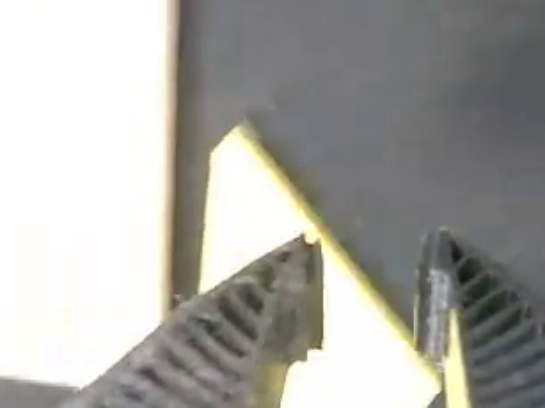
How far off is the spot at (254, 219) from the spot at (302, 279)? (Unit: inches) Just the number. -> 1.9
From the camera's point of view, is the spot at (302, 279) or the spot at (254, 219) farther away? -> spot at (254, 219)
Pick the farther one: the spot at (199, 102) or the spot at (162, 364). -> spot at (199, 102)
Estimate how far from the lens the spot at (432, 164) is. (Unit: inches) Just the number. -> 6.2
